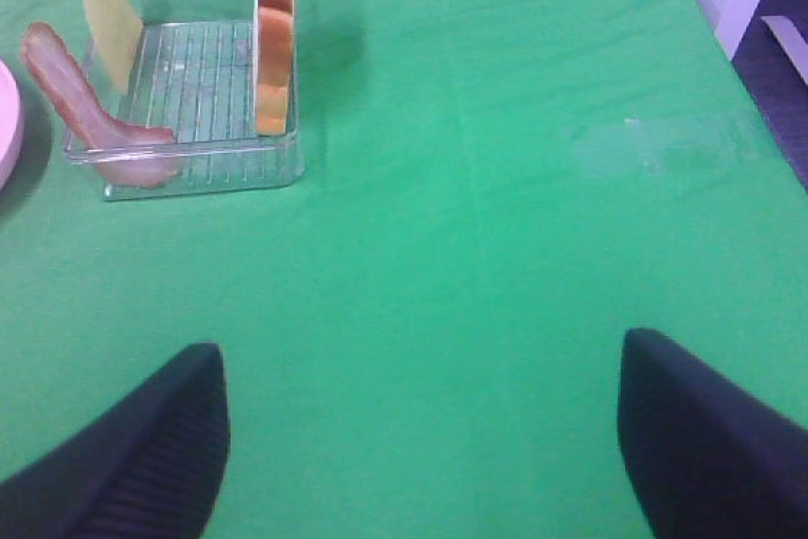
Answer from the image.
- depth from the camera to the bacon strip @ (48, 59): 401 millimetres
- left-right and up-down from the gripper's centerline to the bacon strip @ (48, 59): left 196 millimetres, then up 1 millimetre
